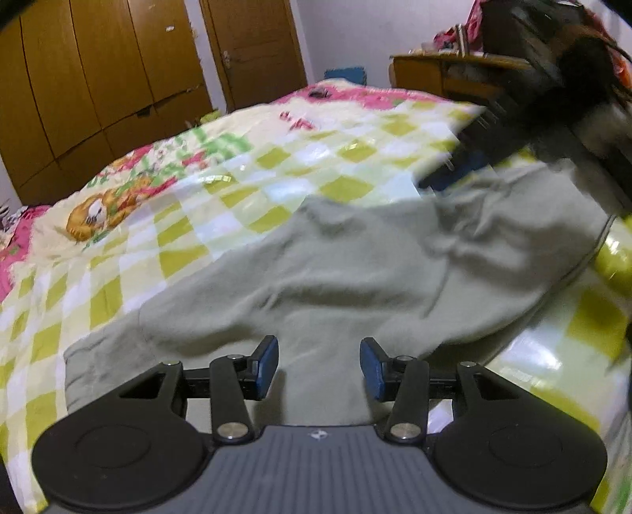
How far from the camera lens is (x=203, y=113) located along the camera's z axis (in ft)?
6.149

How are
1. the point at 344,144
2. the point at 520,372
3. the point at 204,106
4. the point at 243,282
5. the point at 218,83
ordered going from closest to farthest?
the point at 520,372 < the point at 243,282 < the point at 344,144 < the point at 204,106 < the point at 218,83

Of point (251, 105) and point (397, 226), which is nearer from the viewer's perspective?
point (397, 226)

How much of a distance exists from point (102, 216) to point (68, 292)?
0.316 meters

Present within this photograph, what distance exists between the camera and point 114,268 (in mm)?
305

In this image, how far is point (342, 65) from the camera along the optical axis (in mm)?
2215

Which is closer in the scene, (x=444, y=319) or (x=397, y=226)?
(x=444, y=319)

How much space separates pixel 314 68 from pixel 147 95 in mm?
1747

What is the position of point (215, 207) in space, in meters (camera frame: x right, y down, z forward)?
(-0.150, -0.095, 0.409)

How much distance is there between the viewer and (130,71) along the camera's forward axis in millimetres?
1365

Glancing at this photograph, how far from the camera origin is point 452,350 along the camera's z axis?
160 mm

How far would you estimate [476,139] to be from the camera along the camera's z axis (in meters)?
0.175

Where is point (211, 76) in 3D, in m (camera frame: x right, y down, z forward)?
(-0.964, -1.772, 2.112)

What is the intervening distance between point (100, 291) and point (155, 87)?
2032 millimetres

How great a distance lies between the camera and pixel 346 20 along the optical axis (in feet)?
5.957

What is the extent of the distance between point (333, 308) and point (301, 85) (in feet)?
10.203

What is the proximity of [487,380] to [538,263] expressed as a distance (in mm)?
194

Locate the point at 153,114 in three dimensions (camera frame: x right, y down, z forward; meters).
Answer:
(-1.176, -1.127, 1.651)

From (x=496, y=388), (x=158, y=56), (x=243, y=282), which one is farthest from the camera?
(x=158, y=56)

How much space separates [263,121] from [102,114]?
1.636 meters

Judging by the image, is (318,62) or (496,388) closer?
(496,388)

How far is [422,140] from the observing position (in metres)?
0.470

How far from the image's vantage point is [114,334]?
0.640 feet
